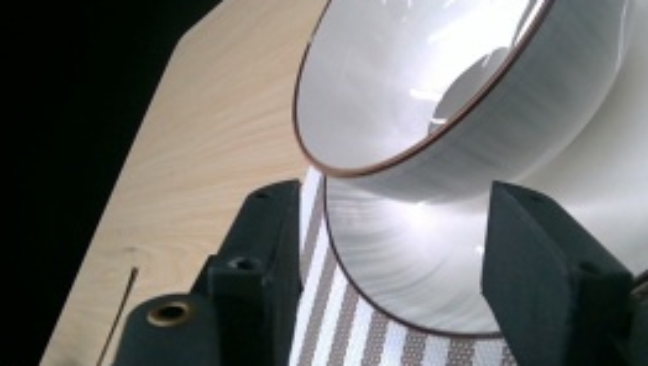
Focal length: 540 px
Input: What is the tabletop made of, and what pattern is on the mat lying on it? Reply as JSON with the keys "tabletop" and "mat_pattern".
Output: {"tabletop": "wood", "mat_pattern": "stripes"}
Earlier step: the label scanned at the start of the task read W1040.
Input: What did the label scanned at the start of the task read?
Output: W1040
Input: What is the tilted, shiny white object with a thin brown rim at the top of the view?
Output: A bowl
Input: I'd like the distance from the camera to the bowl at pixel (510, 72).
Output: 11.6 cm
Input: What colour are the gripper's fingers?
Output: The gripper's fingers are black.
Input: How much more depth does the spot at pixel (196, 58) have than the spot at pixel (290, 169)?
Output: 32.7 cm
